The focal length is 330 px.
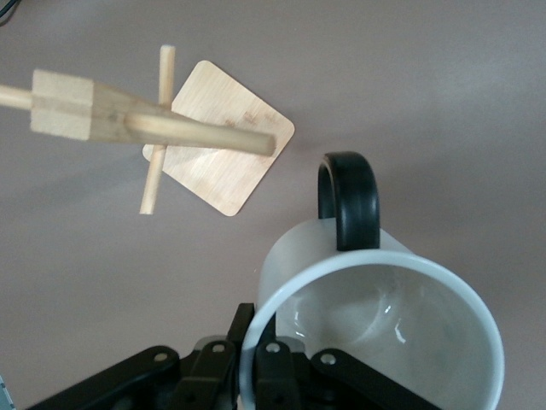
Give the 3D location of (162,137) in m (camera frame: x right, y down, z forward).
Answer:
(-0.057, -0.036, 0.166)

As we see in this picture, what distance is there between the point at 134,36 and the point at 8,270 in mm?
405

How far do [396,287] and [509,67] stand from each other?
43.4cm

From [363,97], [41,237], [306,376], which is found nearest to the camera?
[306,376]

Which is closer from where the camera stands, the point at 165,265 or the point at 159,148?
the point at 159,148

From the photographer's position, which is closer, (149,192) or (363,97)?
(149,192)

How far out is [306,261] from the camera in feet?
0.402

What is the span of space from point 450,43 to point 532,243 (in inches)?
12.38

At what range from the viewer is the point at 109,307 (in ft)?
1.697

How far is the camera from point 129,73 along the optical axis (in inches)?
18.17

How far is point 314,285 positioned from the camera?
0.192m

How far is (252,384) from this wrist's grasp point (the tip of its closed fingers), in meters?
0.040

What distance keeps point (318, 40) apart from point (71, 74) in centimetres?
35.0

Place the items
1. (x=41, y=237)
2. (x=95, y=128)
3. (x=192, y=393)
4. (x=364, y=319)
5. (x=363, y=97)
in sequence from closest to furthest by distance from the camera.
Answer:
1. (x=192, y=393)
2. (x=95, y=128)
3. (x=364, y=319)
4. (x=363, y=97)
5. (x=41, y=237)

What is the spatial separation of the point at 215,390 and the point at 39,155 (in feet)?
1.740

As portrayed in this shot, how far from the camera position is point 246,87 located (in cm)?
46.1

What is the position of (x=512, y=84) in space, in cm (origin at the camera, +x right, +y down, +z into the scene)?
(32.6, -17.1, 45.2)

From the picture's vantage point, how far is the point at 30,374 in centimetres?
53.9

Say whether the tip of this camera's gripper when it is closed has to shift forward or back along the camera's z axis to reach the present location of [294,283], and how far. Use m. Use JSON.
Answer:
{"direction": "back", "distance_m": 0.049}

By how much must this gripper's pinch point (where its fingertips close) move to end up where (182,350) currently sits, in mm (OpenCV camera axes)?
(-139, 165, 362)

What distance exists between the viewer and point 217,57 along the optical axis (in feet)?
1.494

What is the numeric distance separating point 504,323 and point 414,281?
462mm

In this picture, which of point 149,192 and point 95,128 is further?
point 149,192

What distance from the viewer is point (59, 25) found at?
454 millimetres

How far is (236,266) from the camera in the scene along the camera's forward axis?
1.646ft

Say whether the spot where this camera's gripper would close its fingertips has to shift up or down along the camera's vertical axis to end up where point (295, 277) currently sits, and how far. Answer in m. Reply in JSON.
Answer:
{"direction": "up", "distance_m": 0.038}

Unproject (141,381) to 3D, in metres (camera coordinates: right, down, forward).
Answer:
(-0.041, 0.053, 0.100)
